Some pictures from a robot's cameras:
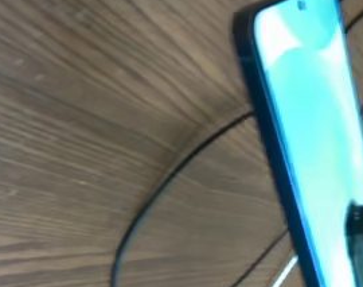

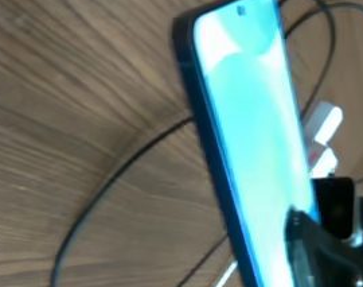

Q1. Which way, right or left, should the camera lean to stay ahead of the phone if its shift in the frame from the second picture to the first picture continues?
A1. right

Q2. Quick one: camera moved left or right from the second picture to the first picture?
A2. left

